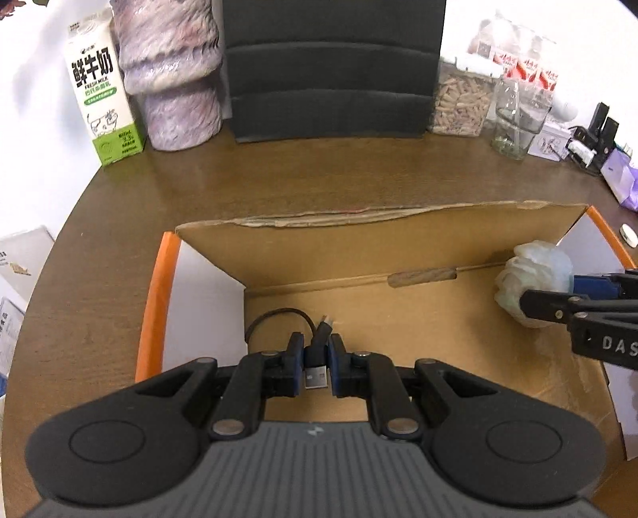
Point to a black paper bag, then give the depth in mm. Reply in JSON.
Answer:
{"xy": [331, 67], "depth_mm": 293}

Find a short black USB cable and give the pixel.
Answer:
(321,334)

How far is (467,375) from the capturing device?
7.8 centimetres

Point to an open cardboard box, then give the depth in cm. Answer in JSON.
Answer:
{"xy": [359, 234], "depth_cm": 17.7}

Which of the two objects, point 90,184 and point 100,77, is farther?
point 90,184

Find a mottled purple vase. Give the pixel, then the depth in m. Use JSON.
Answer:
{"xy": [172, 79], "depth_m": 0.263}

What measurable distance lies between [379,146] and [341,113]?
6.5 cm

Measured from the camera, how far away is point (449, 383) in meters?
0.081

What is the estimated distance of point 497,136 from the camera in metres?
0.362

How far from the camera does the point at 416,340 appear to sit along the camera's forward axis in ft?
0.606

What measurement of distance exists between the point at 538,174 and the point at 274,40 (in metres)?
0.400

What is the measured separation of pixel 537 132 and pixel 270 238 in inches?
18.16

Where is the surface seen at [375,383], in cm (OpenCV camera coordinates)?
(1.7, 3.4, 8.0)

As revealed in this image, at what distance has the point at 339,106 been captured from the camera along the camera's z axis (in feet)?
1.087

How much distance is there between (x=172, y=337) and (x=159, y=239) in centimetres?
16.1

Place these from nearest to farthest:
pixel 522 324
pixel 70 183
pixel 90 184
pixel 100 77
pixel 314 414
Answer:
pixel 314 414 → pixel 522 324 → pixel 100 77 → pixel 90 184 → pixel 70 183

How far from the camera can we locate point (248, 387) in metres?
0.076

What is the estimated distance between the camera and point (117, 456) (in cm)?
4.0

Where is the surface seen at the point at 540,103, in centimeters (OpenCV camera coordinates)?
(39.5, -29.0, 35.3)

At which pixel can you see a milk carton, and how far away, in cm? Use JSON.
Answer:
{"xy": [104, 91], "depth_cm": 26.7}

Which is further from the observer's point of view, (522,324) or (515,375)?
(522,324)

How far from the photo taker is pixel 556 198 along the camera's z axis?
299 millimetres
